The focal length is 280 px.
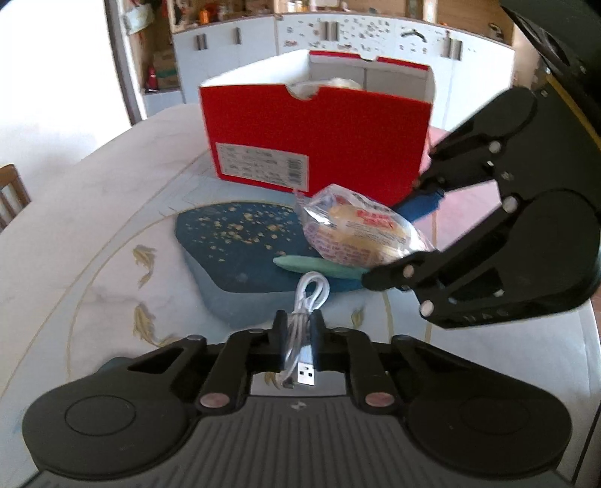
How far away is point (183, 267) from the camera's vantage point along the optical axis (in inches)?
8.18

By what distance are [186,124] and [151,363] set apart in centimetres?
47.3

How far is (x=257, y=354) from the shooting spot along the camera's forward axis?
0.089 m

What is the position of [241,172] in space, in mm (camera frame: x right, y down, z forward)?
(-57, -78, 269)

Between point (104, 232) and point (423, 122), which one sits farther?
point (104, 232)

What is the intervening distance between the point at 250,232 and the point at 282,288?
64mm

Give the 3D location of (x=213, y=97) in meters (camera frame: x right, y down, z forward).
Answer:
(-0.075, -0.135, 0.216)

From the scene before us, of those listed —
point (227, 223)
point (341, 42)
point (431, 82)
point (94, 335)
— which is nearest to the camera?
point (94, 335)

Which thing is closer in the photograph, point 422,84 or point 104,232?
point 104,232

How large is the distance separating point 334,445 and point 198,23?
2802 millimetres

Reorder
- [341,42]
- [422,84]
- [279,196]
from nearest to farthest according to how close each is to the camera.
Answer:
[279,196]
[422,84]
[341,42]

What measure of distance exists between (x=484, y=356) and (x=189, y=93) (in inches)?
108.00

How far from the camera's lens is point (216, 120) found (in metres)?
0.233

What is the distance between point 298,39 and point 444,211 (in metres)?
1.945

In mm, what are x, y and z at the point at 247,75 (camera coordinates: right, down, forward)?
(-58, -197, 268)

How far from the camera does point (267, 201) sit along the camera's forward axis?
26.0 centimetres

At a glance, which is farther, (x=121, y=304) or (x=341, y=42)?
(x=341, y=42)

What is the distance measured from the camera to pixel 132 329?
16.9 centimetres

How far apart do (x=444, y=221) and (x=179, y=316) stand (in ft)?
0.774

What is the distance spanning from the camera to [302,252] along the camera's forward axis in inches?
8.38

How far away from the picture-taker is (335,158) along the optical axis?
0.725 ft

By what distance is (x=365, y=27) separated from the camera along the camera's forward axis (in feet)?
4.443

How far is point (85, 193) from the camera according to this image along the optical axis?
30.5cm
